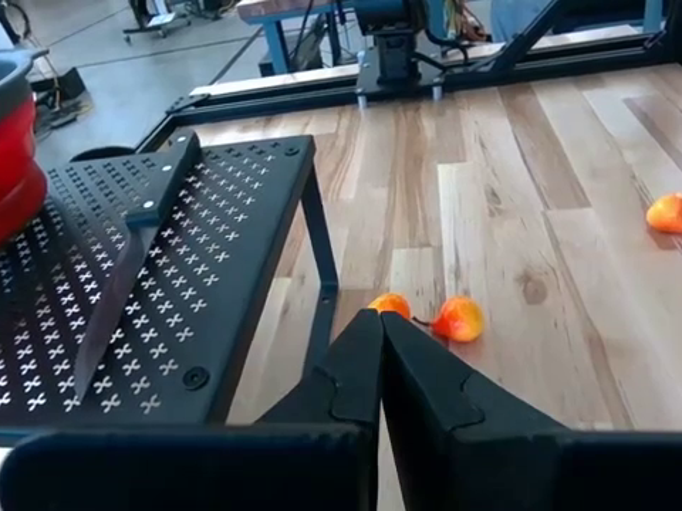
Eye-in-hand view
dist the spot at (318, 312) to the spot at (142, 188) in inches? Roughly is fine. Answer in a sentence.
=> My estimate is 6 in.
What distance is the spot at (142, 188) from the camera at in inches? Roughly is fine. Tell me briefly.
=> 11 in, roughly.
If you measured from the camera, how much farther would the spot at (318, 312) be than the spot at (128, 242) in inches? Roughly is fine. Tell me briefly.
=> About 5 in further away.
